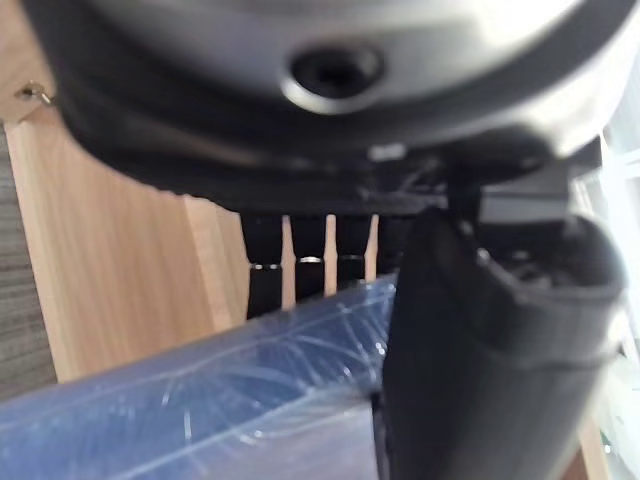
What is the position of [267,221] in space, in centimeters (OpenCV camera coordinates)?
(-2.3, -1.3, 10.4)

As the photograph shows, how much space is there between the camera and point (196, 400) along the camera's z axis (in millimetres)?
79

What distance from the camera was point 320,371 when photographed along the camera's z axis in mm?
84

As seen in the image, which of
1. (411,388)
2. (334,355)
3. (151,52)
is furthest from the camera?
(334,355)

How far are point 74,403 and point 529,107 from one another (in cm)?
11.9

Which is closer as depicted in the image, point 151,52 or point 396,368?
point 151,52

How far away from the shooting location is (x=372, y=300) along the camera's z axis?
0.310 ft

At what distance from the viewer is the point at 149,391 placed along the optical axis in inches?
3.15

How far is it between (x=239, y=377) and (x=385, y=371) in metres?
0.040

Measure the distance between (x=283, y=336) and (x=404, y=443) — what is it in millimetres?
42

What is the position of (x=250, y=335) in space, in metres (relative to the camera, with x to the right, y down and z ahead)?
(-0.025, 0.023, 0.090)

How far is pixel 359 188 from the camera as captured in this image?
0.061 m

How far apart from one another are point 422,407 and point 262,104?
0.064 meters

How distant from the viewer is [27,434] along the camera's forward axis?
0.235 ft

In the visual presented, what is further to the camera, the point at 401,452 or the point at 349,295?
the point at 349,295

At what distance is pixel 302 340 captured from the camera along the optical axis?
0.292 ft

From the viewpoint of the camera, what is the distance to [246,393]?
8.0 centimetres

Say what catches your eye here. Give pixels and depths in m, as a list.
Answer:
- folder (199, 400): 0.079 m
